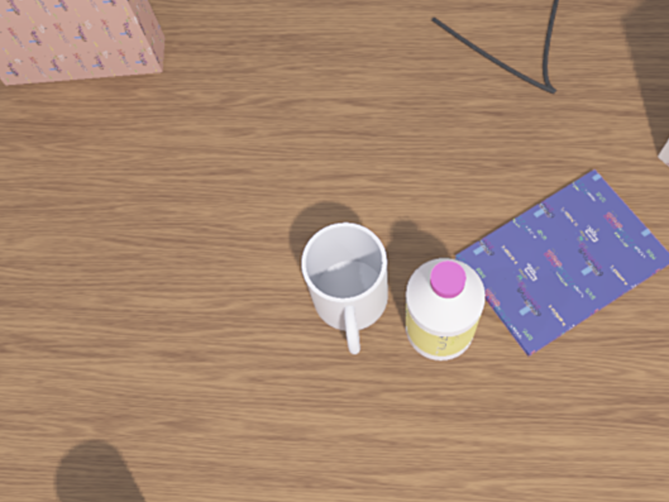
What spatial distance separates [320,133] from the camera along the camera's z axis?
0.856 meters

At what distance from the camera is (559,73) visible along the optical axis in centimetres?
86.0

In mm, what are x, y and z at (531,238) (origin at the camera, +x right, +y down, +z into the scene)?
(208, -14, 776)

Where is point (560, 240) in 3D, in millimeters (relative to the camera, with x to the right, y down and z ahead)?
(238, -11, 772)

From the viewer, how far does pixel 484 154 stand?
2.716 ft

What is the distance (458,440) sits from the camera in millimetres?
715

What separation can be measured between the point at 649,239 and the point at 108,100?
2.107 feet

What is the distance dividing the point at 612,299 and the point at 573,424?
0.133 metres

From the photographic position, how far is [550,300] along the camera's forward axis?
29.50 inches

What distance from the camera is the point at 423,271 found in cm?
66.3

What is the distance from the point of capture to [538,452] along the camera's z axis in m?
0.705

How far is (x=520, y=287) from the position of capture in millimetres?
757

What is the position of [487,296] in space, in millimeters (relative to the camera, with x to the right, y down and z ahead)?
(157, 46, 756)

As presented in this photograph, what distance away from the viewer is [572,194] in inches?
31.15
